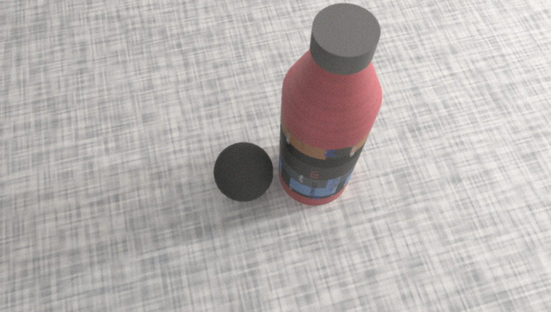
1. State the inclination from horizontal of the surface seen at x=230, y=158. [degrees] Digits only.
22
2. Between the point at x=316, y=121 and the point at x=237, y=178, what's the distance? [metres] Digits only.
0.091
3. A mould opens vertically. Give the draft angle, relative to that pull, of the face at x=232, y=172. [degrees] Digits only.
60
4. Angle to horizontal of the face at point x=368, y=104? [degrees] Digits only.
66
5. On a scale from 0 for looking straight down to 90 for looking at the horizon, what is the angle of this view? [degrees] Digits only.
25
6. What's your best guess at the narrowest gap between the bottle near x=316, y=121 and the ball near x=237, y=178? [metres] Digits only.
0.005
